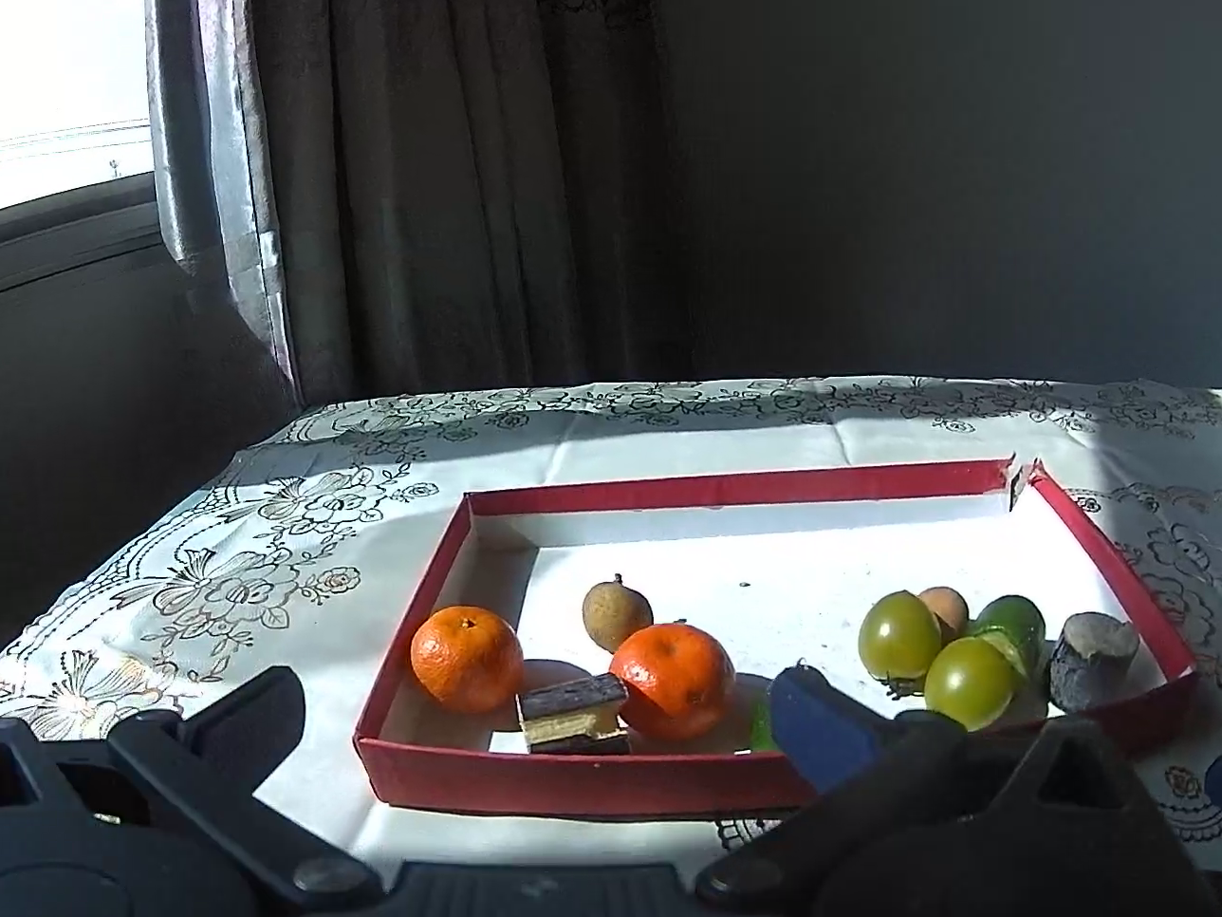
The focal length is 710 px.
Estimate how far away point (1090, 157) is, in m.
0.820
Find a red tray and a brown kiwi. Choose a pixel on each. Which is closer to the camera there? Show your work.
Red tray: at (559, 788), depth ~ 20.8 cm
Brown kiwi: at (618, 614), depth ~ 28.2 cm
Compare the depths: 20.8 < 28.2
Closer to the camera: red tray
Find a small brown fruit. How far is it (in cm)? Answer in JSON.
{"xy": [945, 605], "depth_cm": 25.2}
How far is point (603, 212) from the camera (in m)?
1.122
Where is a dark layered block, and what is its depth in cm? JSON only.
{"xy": [573, 714], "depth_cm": 21.6}
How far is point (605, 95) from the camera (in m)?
1.042
